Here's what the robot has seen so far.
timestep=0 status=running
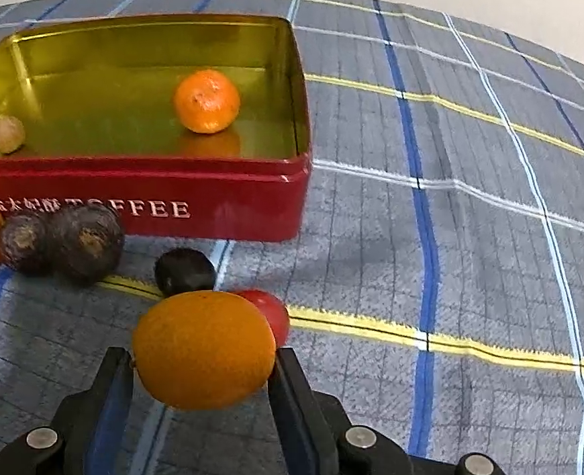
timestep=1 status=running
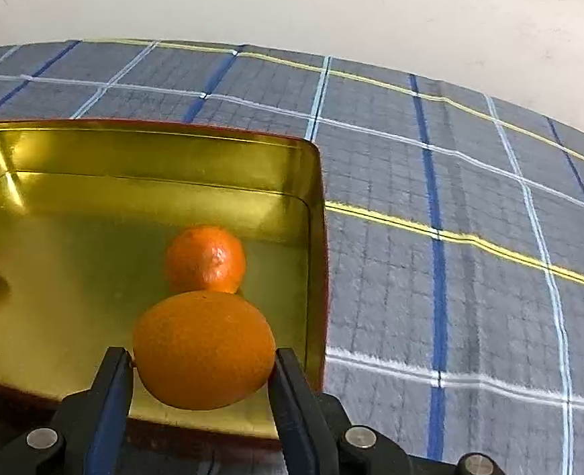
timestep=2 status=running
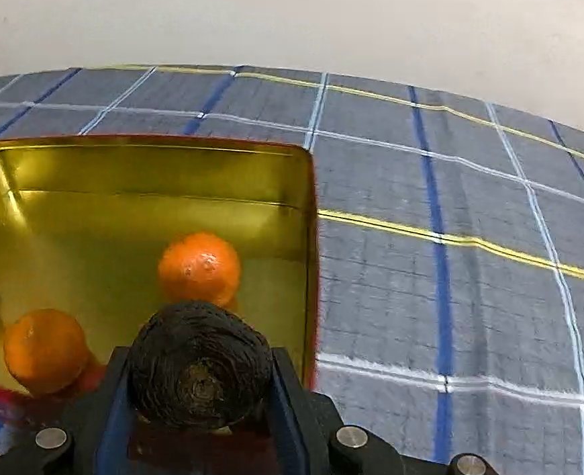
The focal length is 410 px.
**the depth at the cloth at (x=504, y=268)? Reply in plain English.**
The z-distance from the camera to the cloth at (x=504, y=268) is 260 mm.

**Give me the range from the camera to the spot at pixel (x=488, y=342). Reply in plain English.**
The range from the camera to the spot at pixel (x=488, y=342) is 215 mm.

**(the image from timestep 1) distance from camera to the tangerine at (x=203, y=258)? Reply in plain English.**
In camera coordinates, the tangerine at (x=203, y=258) has a depth of 196 mm.

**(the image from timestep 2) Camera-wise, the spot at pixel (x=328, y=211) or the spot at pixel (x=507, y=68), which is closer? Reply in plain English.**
Weighing the spot at pixel (x=328, y=211) against the spot at pixel (x=507, y=68) for camera distance, the nearer is the spot at pixel (x=328, y=211).

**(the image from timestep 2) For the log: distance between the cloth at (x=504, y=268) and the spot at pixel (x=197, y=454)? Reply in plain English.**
Taking depth into account, the cloth at (x=504, y=268) and the spot at pixel (x=197, y=454) are 227 mm apart.

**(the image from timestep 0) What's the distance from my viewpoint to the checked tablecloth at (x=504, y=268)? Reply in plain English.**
The checked tablecloth at (x=504, y=268) is at a depth of 216 mm.

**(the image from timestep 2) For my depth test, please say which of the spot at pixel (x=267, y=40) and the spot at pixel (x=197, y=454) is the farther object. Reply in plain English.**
Given the spot at pixel (x=267, y=40) and the spot at pixel (x=197, y=454), the farther one from the lens is the spot at pixel (x=267, y=40).

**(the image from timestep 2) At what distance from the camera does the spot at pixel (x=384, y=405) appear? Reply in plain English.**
From where the picture was taken, the spot at pixel (x=384, y=405) is about 183 mm away.

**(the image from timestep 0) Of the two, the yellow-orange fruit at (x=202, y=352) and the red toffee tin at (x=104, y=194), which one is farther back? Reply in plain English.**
Comparing how far the yellow-orange fruit at (x=202, y=352) and the red toffee tin at (x=104, y=194) are from the camera, the farther is the red toffee tin.

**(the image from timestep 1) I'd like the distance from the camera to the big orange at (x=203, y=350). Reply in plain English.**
The big orange at (x=203, y=350) has a depth from the camera of 100 mm.

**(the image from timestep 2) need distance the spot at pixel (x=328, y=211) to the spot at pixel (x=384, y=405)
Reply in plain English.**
The spot at pixel (x=328, y=211) and the spot at pixel (x=384, y=405) sit about 140 mm from each other.

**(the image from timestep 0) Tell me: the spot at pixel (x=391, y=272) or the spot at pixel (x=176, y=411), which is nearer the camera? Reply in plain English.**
Measured from the camera, the closer of the spot at pixel (x=391, y=272) and the spot at pixel (x=176, y=411) is the spot at pixel (x=176, y=411).

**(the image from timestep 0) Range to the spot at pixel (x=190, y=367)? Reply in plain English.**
From where the picture was taken, the spot at pixel (x=190, y=367) is about 98 mm away.

